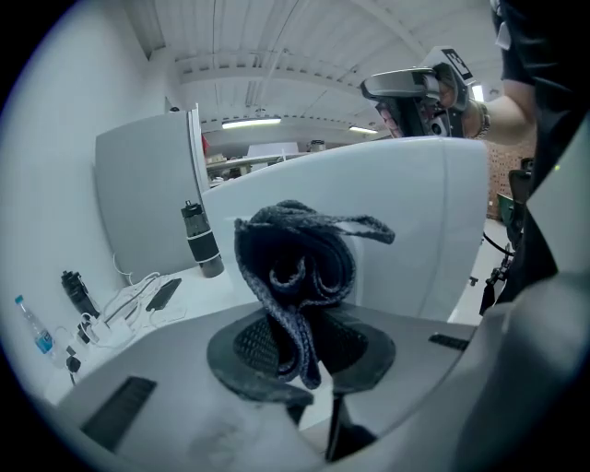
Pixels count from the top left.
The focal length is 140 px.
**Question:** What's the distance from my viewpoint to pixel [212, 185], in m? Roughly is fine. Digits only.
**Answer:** 2.70

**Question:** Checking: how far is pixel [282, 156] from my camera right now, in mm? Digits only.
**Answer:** 3086

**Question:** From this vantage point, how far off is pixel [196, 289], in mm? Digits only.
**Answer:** 373

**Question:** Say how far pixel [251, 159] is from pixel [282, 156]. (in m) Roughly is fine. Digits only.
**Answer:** 0.75

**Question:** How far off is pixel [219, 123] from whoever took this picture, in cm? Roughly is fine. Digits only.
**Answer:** 251

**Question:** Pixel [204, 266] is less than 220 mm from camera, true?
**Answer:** Nope

